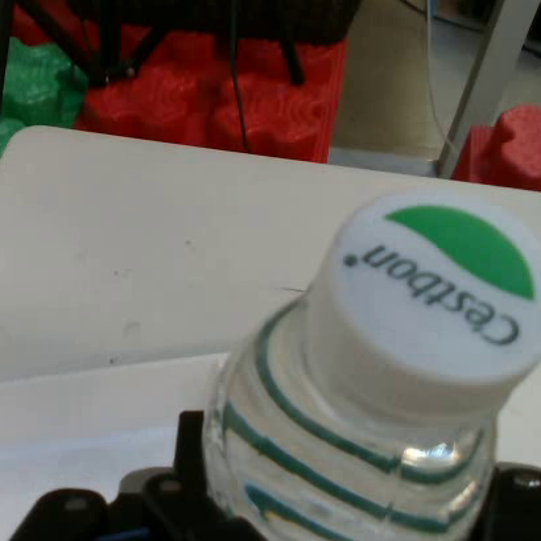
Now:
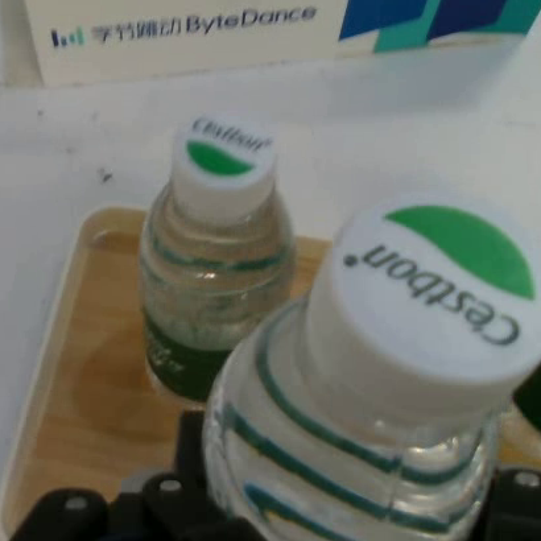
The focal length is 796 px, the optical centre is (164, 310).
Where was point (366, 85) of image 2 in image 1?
out of view
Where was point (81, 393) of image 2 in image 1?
out of view
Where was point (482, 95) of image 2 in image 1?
out of view
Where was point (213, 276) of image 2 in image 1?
out of view
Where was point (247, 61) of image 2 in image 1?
out of view
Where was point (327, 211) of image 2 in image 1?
out of view
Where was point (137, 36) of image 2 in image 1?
out of view
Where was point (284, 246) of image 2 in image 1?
out of view
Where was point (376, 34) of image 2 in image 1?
out of view
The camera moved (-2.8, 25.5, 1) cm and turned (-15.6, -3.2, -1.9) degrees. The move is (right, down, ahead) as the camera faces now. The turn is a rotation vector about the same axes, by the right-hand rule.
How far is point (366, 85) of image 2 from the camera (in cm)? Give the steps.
Match in image 1: out of view, so can't triangulate
Depth ~ 48.3 cm
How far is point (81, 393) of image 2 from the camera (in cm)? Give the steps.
Match in image 1: out of view, so can't triangulate
Depth ~ 40.3 cm
